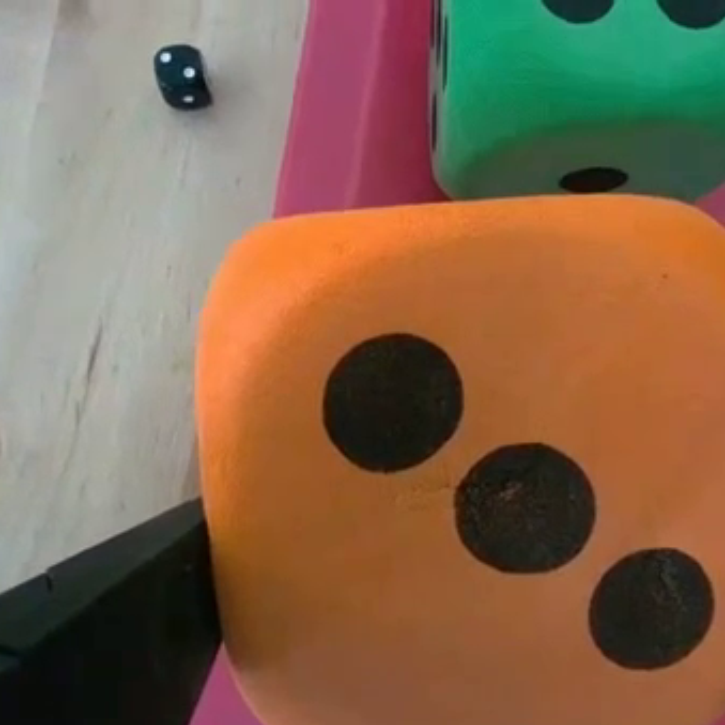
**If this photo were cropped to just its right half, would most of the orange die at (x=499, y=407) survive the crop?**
yes

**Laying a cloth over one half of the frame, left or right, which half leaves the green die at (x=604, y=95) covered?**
right

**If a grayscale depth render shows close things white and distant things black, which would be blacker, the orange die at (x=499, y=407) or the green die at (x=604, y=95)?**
the green die

